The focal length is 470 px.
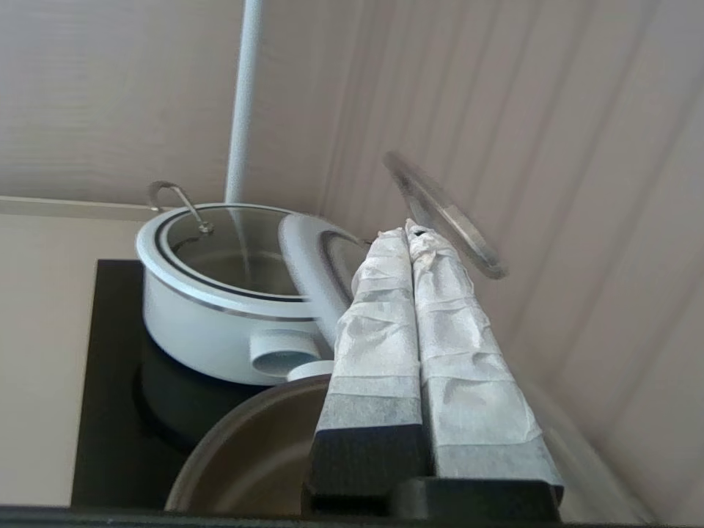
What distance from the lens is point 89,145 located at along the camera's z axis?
0.90m

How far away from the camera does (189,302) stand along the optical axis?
1.796 feet

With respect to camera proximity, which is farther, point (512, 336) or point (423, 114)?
point (423, 114)

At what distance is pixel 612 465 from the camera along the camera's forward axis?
42.9 centimetres

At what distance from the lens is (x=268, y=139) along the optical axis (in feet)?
3.24

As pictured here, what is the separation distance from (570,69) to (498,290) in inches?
10.17

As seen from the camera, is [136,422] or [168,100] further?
[168,100]

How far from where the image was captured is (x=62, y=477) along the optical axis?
1.425 feet

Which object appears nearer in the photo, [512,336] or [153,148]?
[512,336]

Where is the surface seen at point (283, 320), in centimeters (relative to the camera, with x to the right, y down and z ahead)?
(-7.6, 6.3, 53.5)

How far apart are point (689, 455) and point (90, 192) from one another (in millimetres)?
1009

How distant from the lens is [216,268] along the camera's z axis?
2.370 ft

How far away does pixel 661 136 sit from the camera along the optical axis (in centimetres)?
39.8

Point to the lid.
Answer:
(449, 221)

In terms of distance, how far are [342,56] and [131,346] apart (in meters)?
0.68

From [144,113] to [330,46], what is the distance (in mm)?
378

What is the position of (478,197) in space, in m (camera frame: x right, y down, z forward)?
(0.167, -0.087, 0.615)

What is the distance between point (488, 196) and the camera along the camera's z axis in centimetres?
60.0
